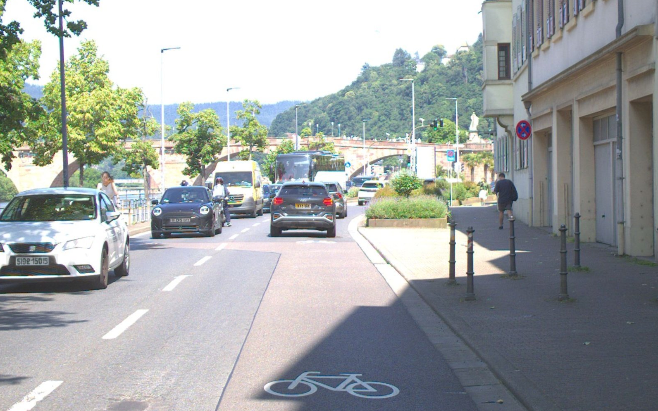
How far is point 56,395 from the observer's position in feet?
32.2

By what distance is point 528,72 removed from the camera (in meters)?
48.7

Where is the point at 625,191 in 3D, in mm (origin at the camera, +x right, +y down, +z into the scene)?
(6046, -278, 29005)

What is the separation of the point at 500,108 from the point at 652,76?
88.8ft

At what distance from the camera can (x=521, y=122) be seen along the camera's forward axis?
51186mm

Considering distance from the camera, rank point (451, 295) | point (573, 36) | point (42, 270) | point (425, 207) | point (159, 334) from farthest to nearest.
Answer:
point (425, 207) > point (573, 36) > point (42, 270) > point (451, 295) > point (159, 334)

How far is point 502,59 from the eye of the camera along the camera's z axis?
51.2 meters

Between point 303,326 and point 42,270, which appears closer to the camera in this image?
point 303,326

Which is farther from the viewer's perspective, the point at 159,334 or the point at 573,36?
the point at 573,36

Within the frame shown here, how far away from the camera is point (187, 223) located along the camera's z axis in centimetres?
3942

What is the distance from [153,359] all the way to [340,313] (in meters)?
4.25

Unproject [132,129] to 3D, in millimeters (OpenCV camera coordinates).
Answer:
(-8666, -3328, 62480)

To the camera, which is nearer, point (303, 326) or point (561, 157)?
point (303, 326)

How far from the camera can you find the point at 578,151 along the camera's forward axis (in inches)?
1389

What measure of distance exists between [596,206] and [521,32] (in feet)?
67.5

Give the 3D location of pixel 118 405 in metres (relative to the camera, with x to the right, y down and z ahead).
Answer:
(-1.44, 1.36, 9.67)

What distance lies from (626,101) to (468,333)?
1402cm

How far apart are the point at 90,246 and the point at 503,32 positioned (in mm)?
33611

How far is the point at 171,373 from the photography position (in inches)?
436

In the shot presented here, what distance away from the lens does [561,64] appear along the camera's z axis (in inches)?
1461

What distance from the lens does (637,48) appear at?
25.7m

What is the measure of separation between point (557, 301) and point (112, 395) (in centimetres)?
771

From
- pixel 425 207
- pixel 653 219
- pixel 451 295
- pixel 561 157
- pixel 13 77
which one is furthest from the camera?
pixel 13 77
